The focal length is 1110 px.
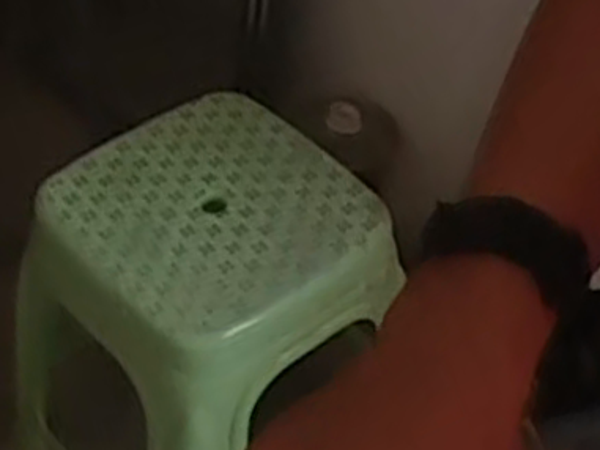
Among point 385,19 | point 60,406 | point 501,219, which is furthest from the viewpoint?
point 385,19

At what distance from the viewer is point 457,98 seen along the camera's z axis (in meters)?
1.456

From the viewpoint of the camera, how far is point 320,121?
4.657 ft

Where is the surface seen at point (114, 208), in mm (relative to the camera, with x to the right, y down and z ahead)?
(-171, -15, 1027)

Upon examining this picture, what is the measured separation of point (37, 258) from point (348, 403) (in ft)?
2.371

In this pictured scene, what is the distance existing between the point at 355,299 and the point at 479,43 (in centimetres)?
49.8

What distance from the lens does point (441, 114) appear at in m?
1.428

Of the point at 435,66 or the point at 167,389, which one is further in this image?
the point at 435,66

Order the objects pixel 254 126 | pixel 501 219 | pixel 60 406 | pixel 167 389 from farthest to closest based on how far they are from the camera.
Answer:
pixel 60 406
pixel 254 126
pixel 167 389
pixel 501 219

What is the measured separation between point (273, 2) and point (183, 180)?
430 millimetres

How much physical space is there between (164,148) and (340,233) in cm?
19.0

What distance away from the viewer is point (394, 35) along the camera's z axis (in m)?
1.434

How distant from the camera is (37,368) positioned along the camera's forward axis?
1.213 m

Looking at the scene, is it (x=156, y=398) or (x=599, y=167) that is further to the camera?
(x=156, y=398)

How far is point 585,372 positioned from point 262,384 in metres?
0.657

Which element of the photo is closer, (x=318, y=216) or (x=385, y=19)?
(x=318, y=216)

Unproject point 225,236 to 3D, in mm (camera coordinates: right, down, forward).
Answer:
(-68, 11, 1023)

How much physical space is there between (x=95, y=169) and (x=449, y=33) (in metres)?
0.566

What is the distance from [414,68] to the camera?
4.740 ft

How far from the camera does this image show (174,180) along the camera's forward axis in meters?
1.054

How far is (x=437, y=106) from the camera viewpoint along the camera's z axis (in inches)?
56.12

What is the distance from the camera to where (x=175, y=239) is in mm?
1015

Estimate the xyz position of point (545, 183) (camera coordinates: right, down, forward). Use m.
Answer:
(0.093, -0.016, 0.421)
